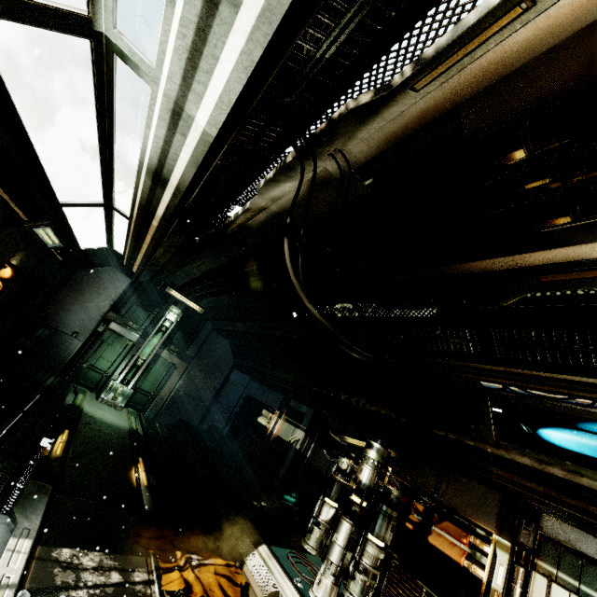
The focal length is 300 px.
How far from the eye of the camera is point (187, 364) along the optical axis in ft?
40.3

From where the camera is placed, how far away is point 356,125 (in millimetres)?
2277

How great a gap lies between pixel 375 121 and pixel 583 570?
588 centimetres

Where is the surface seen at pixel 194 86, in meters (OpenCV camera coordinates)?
(-0.70, -1.43, 2.01)

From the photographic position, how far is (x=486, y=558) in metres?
4.65

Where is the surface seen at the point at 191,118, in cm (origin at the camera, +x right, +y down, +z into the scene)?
(-82, -138, 229)

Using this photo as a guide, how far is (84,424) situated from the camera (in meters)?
7.46

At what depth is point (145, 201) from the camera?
4.16 m

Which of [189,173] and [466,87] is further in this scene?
[189,173]

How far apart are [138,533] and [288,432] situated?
555cm

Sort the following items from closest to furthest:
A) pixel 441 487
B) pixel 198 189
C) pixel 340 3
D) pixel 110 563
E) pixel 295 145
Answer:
pixel 340 3 → pixel 295 145 → pixel 198 189 → pixel 110 563 → pixel 441 487

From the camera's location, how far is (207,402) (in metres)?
12.6

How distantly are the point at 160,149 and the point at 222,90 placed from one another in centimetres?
125

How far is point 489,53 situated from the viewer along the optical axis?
167 centimetres

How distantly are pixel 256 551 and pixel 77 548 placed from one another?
2.88 m

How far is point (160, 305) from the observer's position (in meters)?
11.9

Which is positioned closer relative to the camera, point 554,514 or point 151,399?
point 554,514

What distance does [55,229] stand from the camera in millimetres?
5773

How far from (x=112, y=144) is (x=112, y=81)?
3.30 feet

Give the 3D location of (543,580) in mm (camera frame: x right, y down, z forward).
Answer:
(3270, 3768, 3986)

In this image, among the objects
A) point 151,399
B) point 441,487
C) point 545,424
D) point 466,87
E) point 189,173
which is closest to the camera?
point 466,87

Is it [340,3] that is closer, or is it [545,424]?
[340,3]

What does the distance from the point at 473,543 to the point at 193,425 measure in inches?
401
